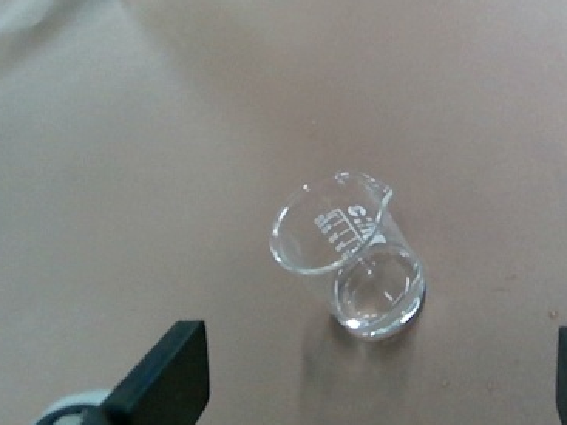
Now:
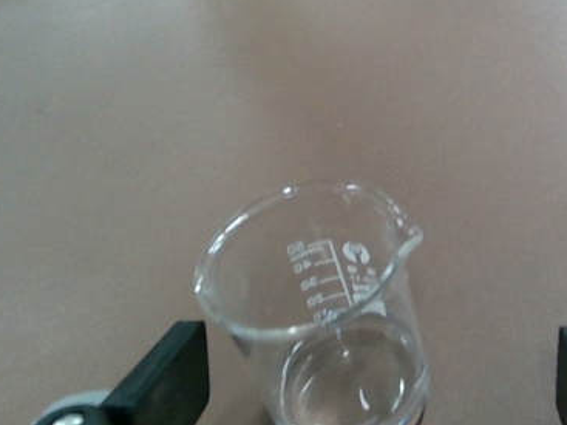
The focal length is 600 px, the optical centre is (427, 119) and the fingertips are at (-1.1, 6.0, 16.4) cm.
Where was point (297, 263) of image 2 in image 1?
[323, 227]
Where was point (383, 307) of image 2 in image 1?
[383, 237]
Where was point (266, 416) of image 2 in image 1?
[333, 318]
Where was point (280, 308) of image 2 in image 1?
[323, 255]
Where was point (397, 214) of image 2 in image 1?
[374, 182]
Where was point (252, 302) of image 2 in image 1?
[305, 255]
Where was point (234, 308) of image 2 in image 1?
[297, 261]
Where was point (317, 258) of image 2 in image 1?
[334, 221]
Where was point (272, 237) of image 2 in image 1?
[305, 216]
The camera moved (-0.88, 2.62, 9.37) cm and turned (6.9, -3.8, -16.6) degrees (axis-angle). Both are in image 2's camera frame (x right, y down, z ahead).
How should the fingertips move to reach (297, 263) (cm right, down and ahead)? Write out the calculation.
In image 1: (323, 227)
Lens distortion: small, but the shift is too small to rely on once the turn is undone
Depth by eye ≈ 17.8 cm
Right of the camera = (x - centre x) × depth / focal length = (297 - 427) × 17.8 / 600 = -3.9 cm
Down from the camera = (y - centre y) × depth / focal length = (263 - 119) × 17.8 / 600 = 4.3 cm
Offset = (right, down, depth) - fingertips = (-3.9, 4.3, 17.8) - (-1.1, 6.0, 16.4) = (-2.8, -1.7, 1.4) cm
Would closing now pinch that exact spot? no
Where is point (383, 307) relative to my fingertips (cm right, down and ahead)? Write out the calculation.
In image 1: (383, 237)
Lens distortion: small
Without the rotation = (383, 237) rotated by (-6.9, 3.8, 16.6) degrees = (378, 300)
Shift in y = 300 - 307 = -7 px, too small to triangulate
Depth by eye ≈ 18.8 cm
Right of the camera = (x - centre x) × depth / focal length = (383 - 427) × 18.8 / 600 = -1.4 cm
Down from the camera = (y - centre y) × depth / focal length = (307 - 119) × 18.8 / 600 = 5.9 cm
Offset = (right, down, depth) - fingertips = (-1.4, 5.9, 18.8) - (-1.1, 6.0, 16.4) = (-0.3, -0.1, 2.4) cm
Would closing now pinch that exact spot? no
